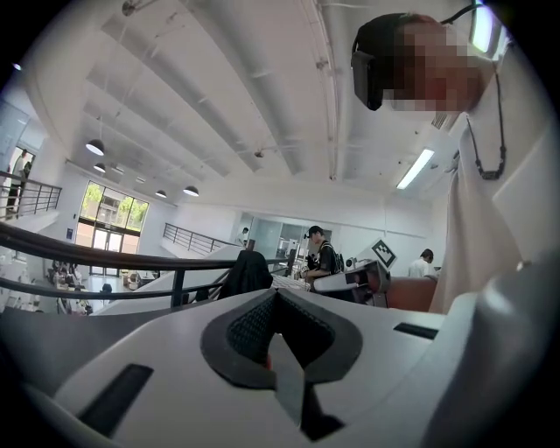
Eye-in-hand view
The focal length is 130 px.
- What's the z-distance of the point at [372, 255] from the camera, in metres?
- roughly 0.23 metres
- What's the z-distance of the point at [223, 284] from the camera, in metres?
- roughly 1.15 metres
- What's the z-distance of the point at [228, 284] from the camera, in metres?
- roughly 1.13 metres
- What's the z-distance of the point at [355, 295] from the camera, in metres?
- roughly 0.21 metres
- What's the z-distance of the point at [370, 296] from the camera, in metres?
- roughly 0.20 metres
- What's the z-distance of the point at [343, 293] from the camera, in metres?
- roughly 0.21 metres
